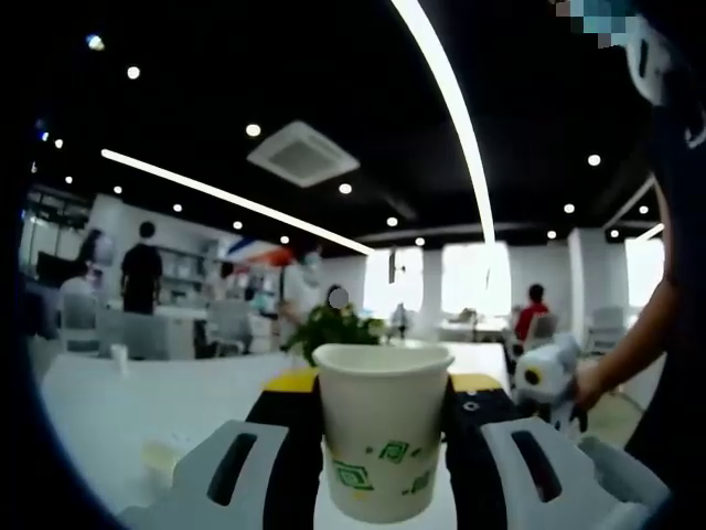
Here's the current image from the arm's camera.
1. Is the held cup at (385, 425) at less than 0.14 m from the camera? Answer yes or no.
Yes.
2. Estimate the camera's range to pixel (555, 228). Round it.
3.89 m.
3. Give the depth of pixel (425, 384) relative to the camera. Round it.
0.08 m.
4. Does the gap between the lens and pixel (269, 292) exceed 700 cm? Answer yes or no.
No.
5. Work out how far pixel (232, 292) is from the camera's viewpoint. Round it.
4.04 m.
